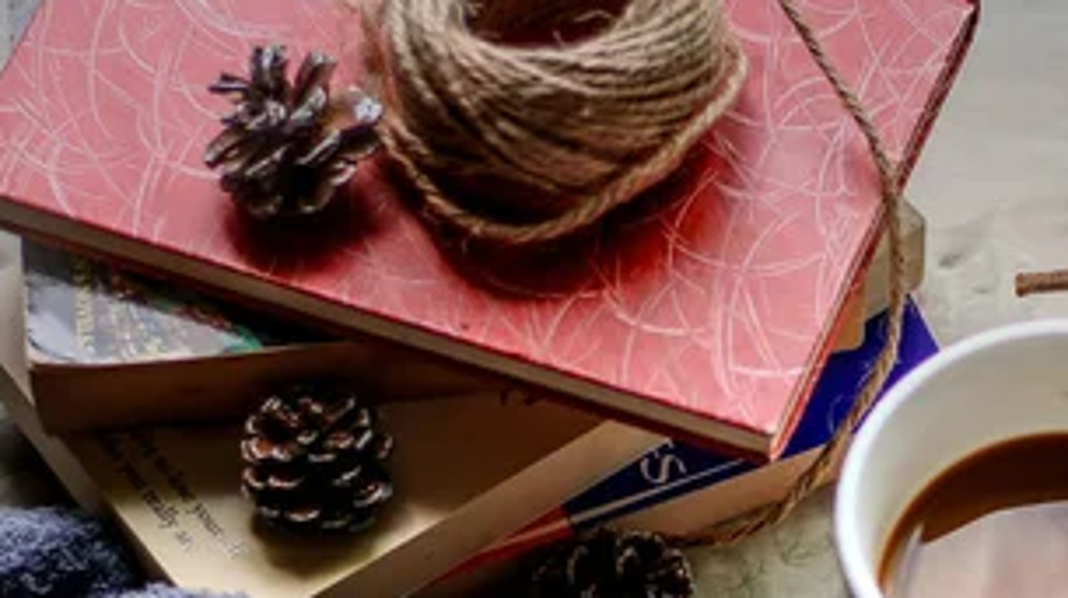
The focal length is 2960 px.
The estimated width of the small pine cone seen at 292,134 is 3.2 cm.
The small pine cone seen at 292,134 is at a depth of 57.9 cm.
